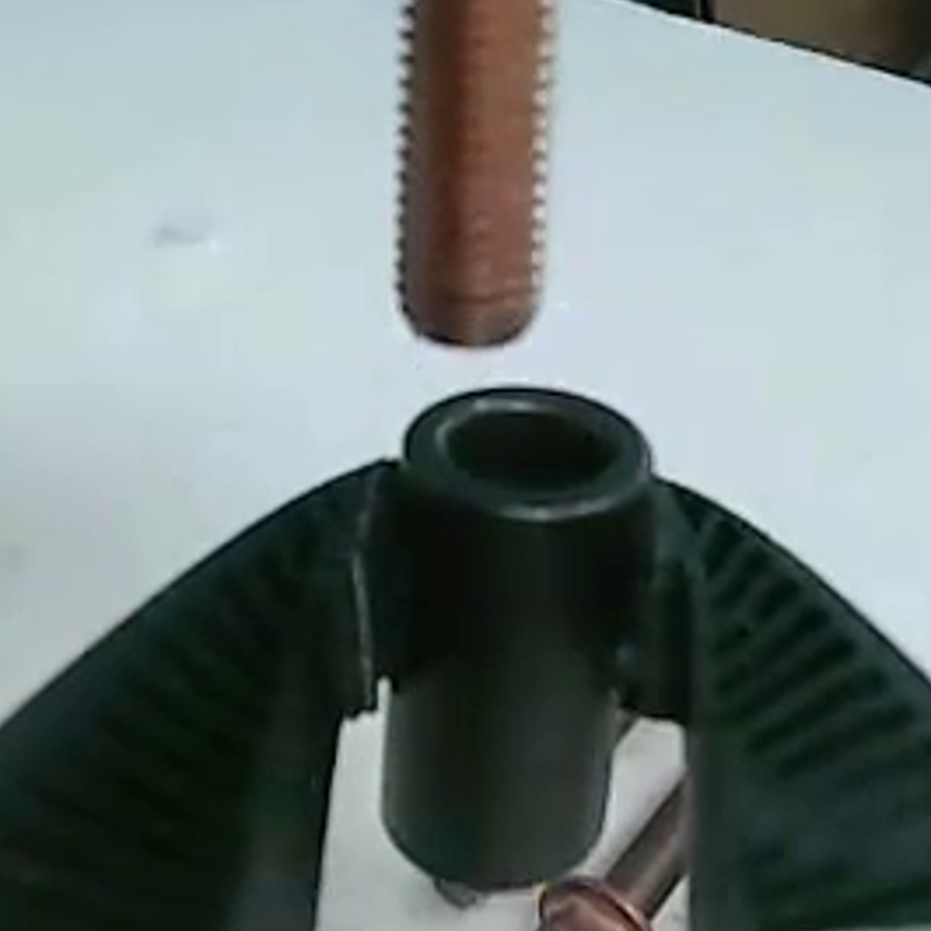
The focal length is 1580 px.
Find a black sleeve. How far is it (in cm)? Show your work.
Position in the image: (519, 635)
Edges: (399, 613), (630, 671)
Span in pixels = sqrt((630 - 399)^2 + (671 - 613)^2) = 238 px
True span: about 1.9 cm
Distance from the camera = focal length * true span / span in pixels = 1580 * 1.9 / 238 = 12.6 cm
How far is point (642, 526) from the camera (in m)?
0.122
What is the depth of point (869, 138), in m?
0.506
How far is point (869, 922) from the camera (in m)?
0.084
